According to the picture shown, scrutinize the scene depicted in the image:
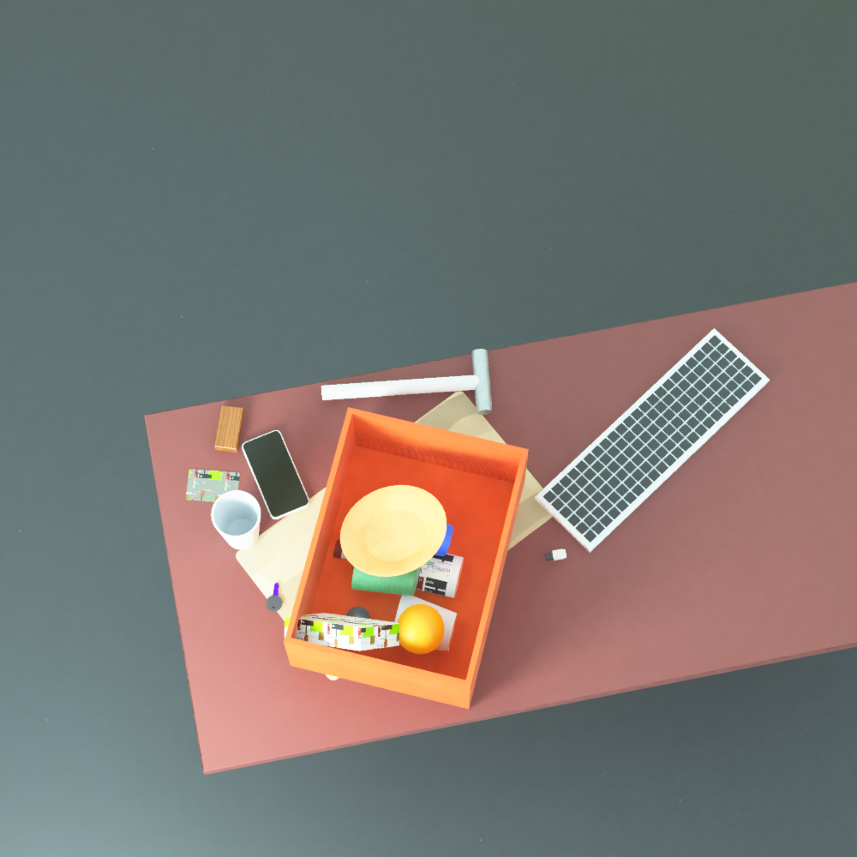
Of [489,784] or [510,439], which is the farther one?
[489,784]

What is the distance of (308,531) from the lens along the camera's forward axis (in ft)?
12.003

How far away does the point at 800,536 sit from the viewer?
365.2 cm

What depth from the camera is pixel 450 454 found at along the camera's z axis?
362.0cm

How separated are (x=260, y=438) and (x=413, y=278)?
0.964m

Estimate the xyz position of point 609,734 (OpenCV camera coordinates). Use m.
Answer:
(0.353, 0.596, 4.263)

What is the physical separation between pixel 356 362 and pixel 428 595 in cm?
99.4

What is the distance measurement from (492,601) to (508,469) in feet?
0.814

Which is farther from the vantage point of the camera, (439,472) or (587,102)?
(587,102)

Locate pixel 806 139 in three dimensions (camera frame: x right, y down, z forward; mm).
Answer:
(806, -616, 4670)

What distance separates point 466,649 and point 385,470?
1.104ft

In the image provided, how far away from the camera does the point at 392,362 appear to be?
14.804 feet

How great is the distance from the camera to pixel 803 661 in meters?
4.308

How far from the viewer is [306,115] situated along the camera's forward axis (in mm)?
4694

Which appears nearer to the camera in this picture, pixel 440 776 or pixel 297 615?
pixel 297 615

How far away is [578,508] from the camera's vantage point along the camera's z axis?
11.990 feet

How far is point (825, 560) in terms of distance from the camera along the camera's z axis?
3639mm

